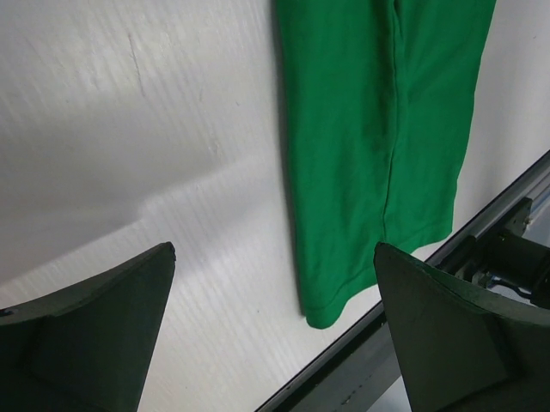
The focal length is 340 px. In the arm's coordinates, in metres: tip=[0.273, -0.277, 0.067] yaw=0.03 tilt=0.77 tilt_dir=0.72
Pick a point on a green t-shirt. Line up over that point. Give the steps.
Green t-shirt: at (381, 72)
Going straight down, the gripper lands at: (214, 209)
Error right in the image ≈ 0.119 m
Error up in the image ≈ 0.070 m
Image right, in the arm's axes = (cos(yaw), sin(yaw)) = (cos(0.03), sin(0.03)) = (1.000, 0.030)
Image up, in the arm's axes = (-sin(yaw), cos(yaw)) = (-0.030, 1.000)
Move = error right × image right + error up × image up = 0.119 × (1.000, 0.030) + 0.070 × (-0.030, 1.000) = (0.117, 0.074) m
Goal = tip + move = (0.273, -0.277) + (0.117, 0.074) = (0.390, -0.203) m
Distance to move = √(0.117² + 0.074²) = 0.138 m
Already lined up (within 0.02 m)? 0.138 ≥ 0.02, so no
